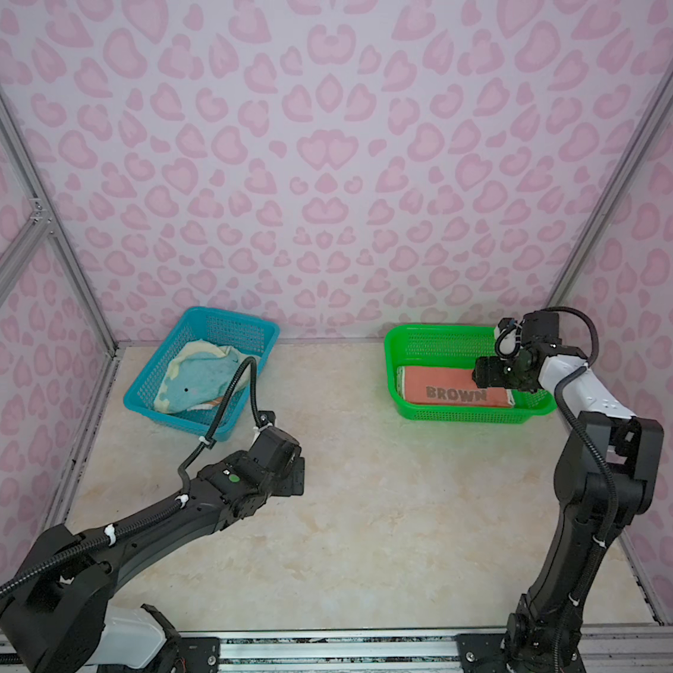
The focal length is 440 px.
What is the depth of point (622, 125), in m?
0.847
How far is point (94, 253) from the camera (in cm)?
105.6
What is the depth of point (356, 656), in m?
0.764
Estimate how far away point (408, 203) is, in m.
0.974
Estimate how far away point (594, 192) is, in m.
0.945
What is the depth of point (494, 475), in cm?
97.7
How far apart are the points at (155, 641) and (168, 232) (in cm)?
80.9
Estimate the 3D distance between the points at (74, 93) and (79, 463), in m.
0.751
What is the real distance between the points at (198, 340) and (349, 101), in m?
0.647
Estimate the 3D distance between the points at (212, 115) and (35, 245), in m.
0.428
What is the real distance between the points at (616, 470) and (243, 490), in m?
0.480
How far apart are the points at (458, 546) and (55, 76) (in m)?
1.143
